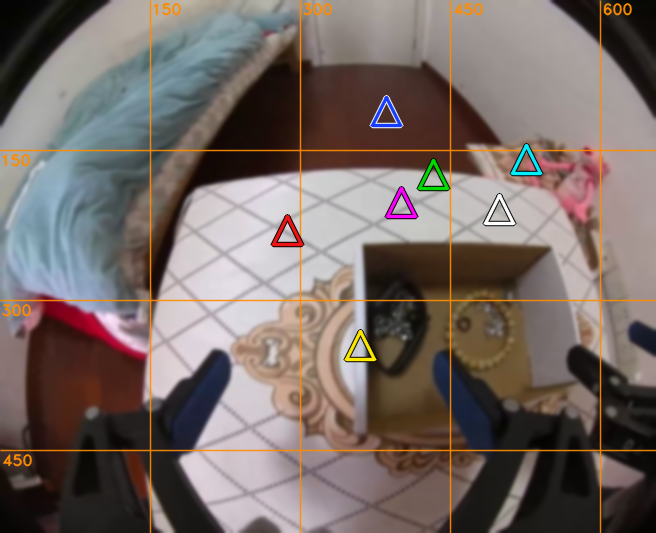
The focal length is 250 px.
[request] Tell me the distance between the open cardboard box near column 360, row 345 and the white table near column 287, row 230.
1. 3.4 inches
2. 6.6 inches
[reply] 2. 6.6 inches
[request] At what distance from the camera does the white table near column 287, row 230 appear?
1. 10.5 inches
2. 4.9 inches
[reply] 1. 10.5 inches
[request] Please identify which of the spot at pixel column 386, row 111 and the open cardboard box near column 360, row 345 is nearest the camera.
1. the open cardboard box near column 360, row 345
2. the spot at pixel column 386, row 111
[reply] 1. the open cardboard box near column 360, row 345
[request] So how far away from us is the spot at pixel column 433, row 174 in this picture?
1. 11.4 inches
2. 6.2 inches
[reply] 1. 11.4 inches
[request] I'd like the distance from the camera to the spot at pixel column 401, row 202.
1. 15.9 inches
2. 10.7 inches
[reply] 2. 10.7 inches
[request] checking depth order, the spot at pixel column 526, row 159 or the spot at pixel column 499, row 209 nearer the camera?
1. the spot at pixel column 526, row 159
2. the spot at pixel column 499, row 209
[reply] 2. the spot at pixel column 499, row 209
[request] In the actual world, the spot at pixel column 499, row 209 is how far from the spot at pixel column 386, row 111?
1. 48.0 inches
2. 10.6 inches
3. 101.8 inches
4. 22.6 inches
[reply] 1. 48.0 inches
